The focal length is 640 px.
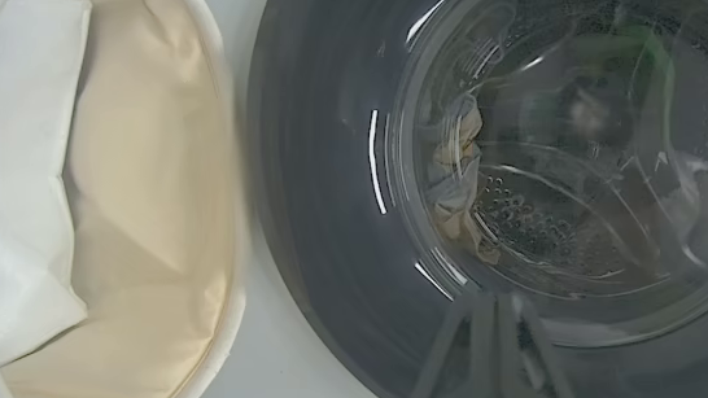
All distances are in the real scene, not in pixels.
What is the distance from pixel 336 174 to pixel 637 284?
0.241 meters

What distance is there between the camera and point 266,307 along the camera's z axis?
57.6cm

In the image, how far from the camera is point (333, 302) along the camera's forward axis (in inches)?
19.63

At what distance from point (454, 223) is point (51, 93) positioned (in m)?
0.286

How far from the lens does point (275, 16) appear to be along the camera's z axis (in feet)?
1.501

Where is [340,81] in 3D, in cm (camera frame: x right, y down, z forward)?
(-0.8, -8.4, 47.9)

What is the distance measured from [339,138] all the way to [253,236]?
0.399 ft

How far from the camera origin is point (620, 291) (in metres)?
0.455

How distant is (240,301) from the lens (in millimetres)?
492

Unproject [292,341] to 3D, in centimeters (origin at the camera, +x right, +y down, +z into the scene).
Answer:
(-5.2, 12.5, 57.7)

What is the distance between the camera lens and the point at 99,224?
0.543 meters

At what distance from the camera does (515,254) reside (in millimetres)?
507

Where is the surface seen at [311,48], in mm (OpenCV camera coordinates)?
(-27, -103, 468)

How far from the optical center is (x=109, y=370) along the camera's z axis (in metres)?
0.453

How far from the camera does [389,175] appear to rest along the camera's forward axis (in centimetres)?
50.4

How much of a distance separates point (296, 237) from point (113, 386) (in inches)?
5.93

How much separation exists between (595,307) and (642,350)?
0.157 ft
